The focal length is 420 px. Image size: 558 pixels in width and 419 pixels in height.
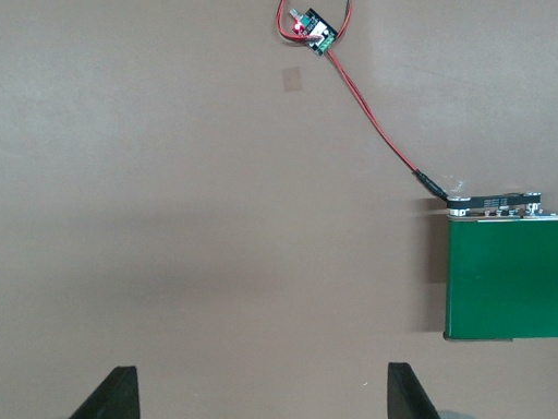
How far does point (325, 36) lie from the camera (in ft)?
1.727

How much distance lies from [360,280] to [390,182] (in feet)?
0.463

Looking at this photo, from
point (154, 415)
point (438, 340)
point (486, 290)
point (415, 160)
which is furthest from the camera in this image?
point (154, 415)

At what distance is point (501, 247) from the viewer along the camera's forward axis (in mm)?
492

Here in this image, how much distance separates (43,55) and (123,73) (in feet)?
0.361

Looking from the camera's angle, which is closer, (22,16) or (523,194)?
(523,194)

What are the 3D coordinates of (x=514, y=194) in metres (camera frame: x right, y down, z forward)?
(0.303, -0.019, 0.530)

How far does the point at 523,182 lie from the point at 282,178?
12.51 inches

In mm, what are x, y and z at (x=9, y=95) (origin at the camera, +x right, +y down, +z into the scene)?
(-362, -153, 576)

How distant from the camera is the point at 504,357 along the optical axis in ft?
1.911

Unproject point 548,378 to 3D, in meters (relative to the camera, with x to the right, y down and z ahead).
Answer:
(0.385, 0.240, 0.582)

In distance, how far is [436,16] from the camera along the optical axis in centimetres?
52.0

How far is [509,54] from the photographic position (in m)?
0.520

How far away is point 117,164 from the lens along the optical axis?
581 millimetres

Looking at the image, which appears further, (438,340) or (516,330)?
(438,340)

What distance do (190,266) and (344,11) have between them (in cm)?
39.4

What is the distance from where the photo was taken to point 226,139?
22.22 inches

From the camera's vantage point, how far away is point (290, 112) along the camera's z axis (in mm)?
553

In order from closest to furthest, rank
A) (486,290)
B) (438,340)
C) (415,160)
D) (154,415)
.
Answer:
1. (486,290)
2. (415,160)
3. (438,340)
4. (154,415)

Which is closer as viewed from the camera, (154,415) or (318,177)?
(318,177)

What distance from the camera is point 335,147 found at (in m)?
0.555

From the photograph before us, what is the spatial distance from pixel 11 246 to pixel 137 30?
1.157 feet

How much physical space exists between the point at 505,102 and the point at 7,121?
0.661 meters
